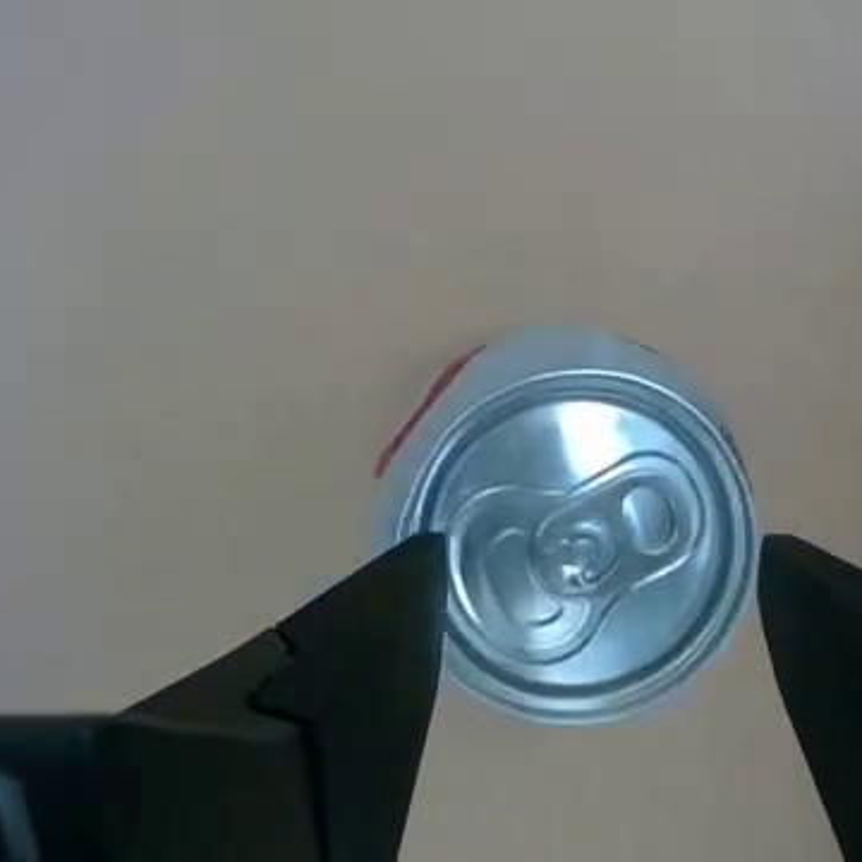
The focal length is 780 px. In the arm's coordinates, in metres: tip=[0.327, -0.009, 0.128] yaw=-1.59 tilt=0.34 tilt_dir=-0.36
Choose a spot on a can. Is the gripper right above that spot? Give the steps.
Can: pixel (563, 463)
Going straight down, the gripper lands at: (598, 557)
Error right in the picture ~ -0.005 m
Error up in the picture ~ 0.014 m
Picture right, in the arm's axes = (cos(yaw), sin(yaw)) = (cos(-1.59), sin(-1.59)) = (-0.019, -1.000)
Picture up, in the arm's axes = (-sin(yaw), cos(yaw)) = (1.000, -0.019)
Move = error right * picture right + error up * picture up = -0.005 * (-0.019, -1.000) + 0.014 * (1.000, -0.019) = (0.014, 0.005) m
New position = tip + move = (0.327, -0.009) + (0.014, 0.005) = (0.341, -0.004) m
Length of the move = sqrt(0.014**2 + 0.005**2) = 0.015 m
Lined up (within 0.02 m)? 0.015 < 0.02, so yes
